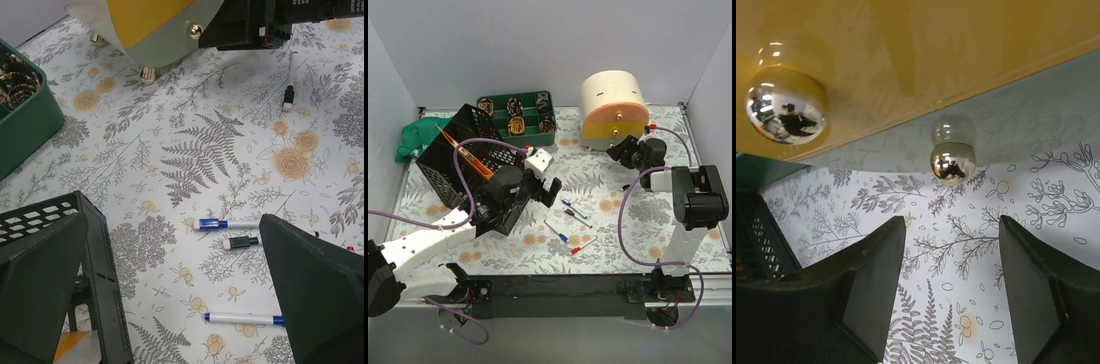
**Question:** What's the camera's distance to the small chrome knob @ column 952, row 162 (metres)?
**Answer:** 0.140 m.

